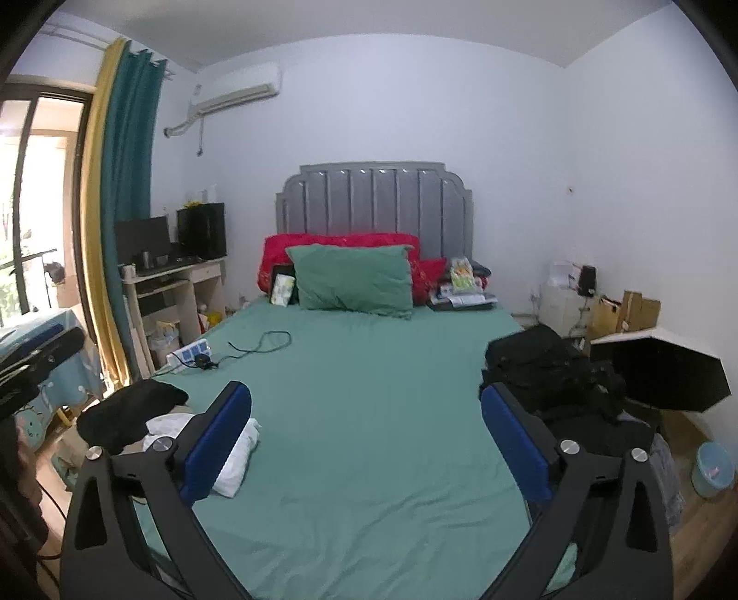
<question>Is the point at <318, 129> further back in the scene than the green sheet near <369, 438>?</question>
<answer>Yes.</answer>
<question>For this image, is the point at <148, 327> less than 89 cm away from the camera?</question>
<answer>No.</answer>
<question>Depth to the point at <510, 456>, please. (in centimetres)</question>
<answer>8.6 cm from the camera.</answer>
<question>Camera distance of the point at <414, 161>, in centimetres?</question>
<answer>It's about 183.0 cm away.</answer>
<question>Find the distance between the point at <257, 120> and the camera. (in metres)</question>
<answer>Roughly 1.809 m.</answer>
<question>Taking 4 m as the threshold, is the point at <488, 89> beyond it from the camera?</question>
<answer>No.</answer>
